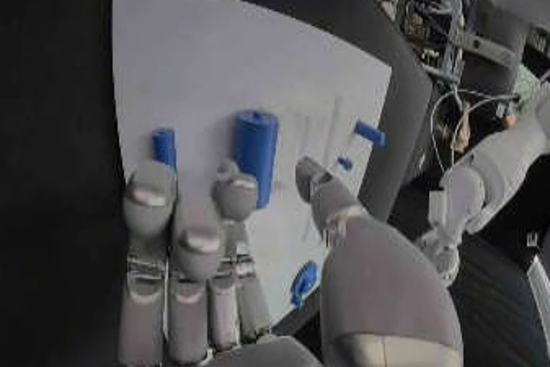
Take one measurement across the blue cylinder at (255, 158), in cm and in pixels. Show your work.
Real size ≈ 2.8 cm
Edges: (234, 156), (273, 160)
Apparent size = sqrt((273 - 234)^2 + (160 - 156)^2) = 39 px
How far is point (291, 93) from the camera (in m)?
0.187
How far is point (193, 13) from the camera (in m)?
0.106
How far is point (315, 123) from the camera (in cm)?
22.8
